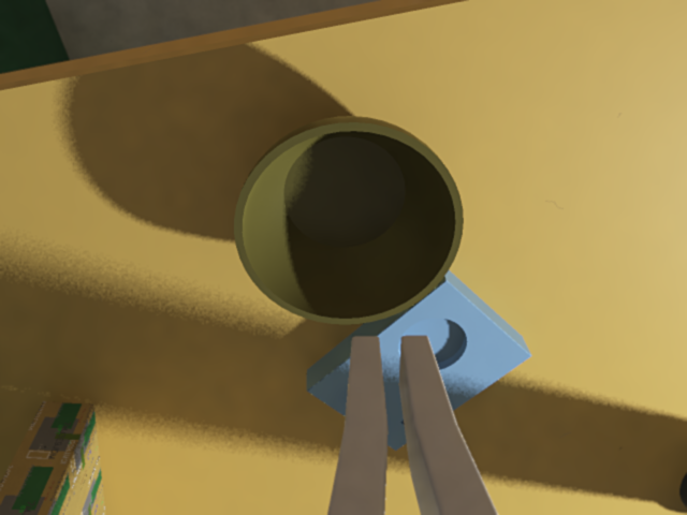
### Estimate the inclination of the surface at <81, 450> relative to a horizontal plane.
89 degrees

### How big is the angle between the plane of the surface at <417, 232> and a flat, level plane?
59 degrees

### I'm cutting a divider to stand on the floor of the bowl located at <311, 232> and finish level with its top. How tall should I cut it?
4 cm

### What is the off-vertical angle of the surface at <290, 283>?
15 degrees

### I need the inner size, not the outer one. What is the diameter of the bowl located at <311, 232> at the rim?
9 cm

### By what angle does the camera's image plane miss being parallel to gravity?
58 degrees

